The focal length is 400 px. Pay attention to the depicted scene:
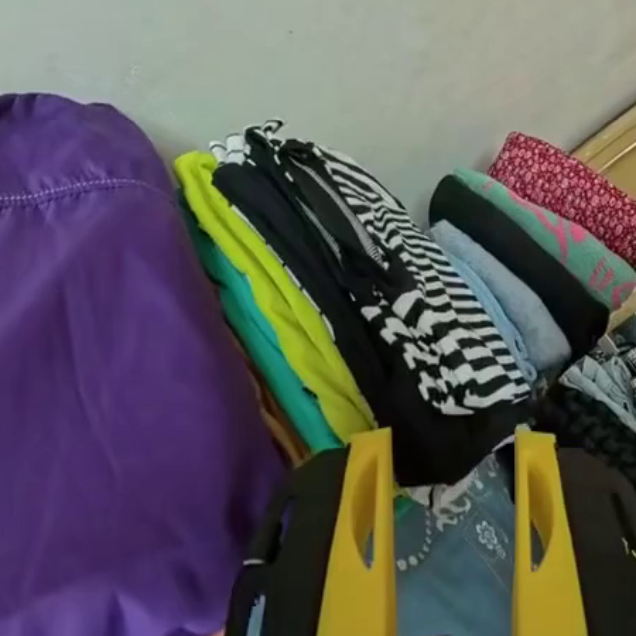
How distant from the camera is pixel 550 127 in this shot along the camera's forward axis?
0.80 meters

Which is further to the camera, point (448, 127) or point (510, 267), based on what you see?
point (448, 127)

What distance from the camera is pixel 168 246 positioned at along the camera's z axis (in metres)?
0.20

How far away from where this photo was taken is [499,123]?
2.332 ft

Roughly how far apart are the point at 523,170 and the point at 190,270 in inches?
28.27

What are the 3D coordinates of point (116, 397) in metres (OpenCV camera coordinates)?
(-0.077, 0.024, 0.144)

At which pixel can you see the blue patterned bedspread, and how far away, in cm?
(447, 578), 24.2 cm

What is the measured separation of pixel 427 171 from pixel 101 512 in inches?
29.44

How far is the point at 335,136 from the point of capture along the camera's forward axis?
58.1 centimetres

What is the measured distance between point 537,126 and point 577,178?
0.745ft

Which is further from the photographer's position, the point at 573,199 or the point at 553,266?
the point at 573,199

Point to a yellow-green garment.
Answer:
(267, 304)

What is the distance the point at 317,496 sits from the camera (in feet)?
0.30

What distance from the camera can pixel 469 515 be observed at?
0.32m

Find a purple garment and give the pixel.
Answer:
[9,423]

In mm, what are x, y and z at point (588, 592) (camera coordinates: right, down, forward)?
(49, 50, 49)

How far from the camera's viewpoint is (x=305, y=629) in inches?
2.32

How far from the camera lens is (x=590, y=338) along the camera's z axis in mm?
472

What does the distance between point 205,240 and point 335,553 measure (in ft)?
0.60

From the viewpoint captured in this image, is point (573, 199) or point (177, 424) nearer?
point (177, 424)
